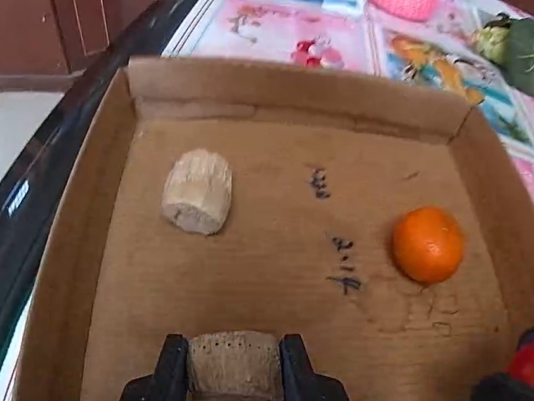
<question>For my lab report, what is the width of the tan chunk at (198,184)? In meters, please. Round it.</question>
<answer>0.03 meters or so.</answer>
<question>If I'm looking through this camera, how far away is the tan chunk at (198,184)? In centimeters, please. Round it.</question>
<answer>About 16 centimeters from the camera.</answer>
